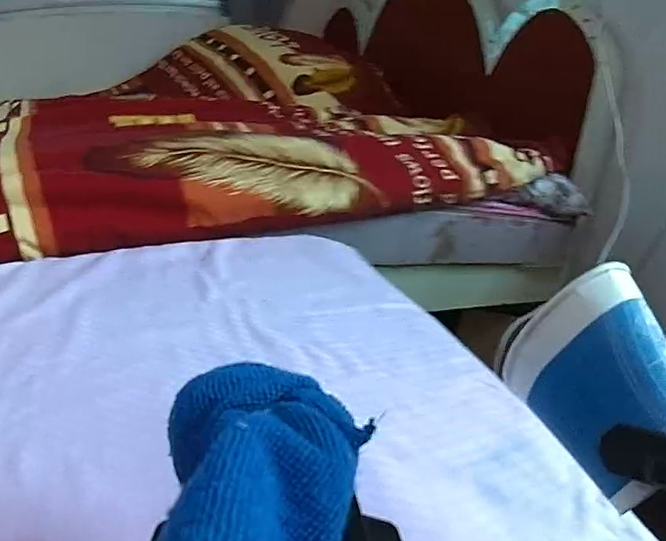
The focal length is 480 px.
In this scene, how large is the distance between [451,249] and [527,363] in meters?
0.652

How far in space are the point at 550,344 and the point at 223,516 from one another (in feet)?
0.495

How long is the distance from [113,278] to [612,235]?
3.254ft

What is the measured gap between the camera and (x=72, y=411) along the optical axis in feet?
0.839

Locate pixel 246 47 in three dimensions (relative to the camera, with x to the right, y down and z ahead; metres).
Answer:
(-0.255, -0.741, 1.425)

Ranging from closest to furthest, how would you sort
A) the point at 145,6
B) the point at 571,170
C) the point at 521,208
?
1. the point at 521,208
2. the point at 571,170
3. the point at 145,6

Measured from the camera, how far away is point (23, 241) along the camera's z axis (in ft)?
1.459

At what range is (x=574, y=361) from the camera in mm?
166

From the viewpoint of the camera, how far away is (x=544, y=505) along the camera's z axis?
243 mm

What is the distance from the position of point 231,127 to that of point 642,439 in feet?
2.429

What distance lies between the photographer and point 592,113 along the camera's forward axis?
931 mm

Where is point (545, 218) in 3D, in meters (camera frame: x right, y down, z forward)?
(0.443, -0.124, 0.927)

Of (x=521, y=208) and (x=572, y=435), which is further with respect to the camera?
(x=521, y=208)

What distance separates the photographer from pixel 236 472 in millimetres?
74

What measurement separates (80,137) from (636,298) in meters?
0.653

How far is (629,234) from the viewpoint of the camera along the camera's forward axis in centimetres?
92.8

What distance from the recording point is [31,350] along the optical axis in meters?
0.302

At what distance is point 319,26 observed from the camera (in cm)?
195.6

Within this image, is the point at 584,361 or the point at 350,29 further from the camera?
the point at 350,29

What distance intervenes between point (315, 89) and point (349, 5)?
2.375 feet

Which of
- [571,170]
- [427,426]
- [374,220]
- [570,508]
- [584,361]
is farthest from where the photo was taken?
[571,170]

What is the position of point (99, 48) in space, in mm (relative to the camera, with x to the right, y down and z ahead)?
(-869, -927, 1583)

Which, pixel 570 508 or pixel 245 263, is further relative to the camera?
pixel 245 263
